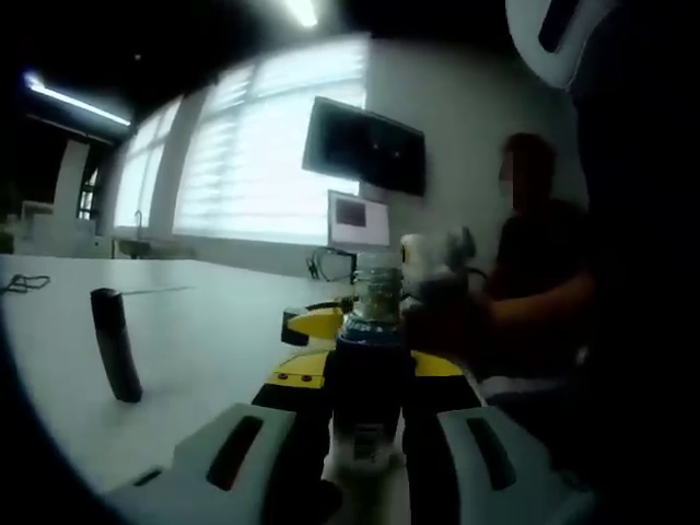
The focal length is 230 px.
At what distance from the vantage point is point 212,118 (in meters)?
1.676

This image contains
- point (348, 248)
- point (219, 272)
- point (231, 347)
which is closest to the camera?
point (231, 347)

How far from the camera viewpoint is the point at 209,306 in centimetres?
36.5

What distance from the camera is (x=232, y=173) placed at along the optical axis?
1558 millimetres

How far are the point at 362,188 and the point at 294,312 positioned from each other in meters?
1.153

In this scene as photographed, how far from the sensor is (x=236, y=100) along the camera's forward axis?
5.368 ft

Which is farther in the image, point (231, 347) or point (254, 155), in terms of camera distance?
point (254, 155)

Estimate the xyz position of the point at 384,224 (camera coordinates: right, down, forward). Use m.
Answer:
(0.136, -0.154, 1.216)

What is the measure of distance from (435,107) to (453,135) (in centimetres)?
24.1

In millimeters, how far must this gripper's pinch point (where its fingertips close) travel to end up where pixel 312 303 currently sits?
415

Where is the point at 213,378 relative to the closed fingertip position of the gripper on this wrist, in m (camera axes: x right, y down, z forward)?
(-0.129, 0.063, 0.033)

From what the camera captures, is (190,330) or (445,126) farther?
(445,126)

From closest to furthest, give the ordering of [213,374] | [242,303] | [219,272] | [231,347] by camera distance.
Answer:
[213,374], [231,347], [242,303], [219,272]

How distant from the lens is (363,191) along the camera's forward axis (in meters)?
1.296

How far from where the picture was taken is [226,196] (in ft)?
5.100

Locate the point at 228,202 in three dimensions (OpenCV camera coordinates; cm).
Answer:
(-99.9, -39.0, 154.8)

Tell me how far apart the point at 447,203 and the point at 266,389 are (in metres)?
1.302

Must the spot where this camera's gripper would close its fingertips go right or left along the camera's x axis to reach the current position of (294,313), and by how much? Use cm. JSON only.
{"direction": "left", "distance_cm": 6.3}

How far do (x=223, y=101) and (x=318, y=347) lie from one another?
2538mm

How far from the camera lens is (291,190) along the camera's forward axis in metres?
1.446

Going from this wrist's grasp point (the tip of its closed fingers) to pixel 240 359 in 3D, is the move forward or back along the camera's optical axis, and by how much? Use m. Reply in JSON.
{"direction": "forward", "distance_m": 0.084}

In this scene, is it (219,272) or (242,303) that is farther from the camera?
(219,272)

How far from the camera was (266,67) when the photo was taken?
161.1cm

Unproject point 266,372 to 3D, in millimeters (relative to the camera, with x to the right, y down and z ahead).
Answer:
(-91, 117, 194)

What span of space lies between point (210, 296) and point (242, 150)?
5.159 feet

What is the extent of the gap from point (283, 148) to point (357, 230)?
36.32 inches

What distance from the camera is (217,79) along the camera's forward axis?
5.745 ft
